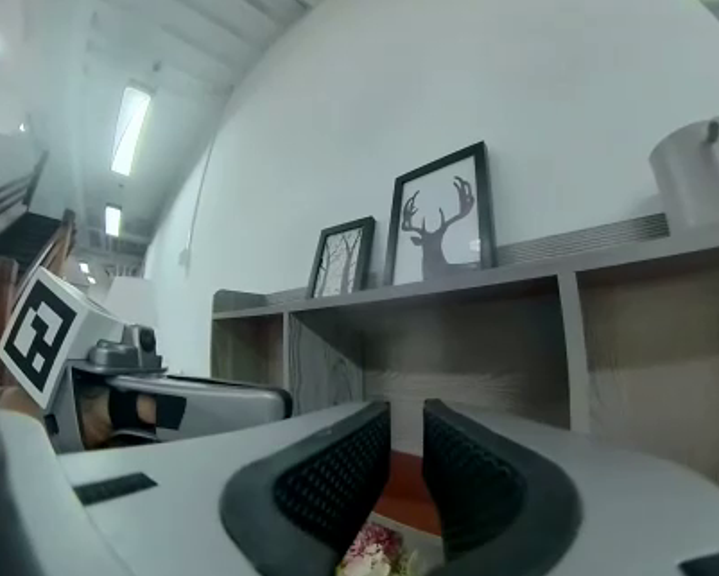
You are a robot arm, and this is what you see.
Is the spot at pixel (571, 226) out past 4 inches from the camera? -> yes
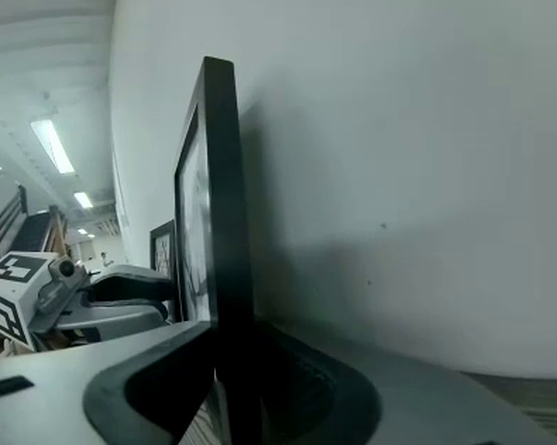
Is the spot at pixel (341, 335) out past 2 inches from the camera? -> yes
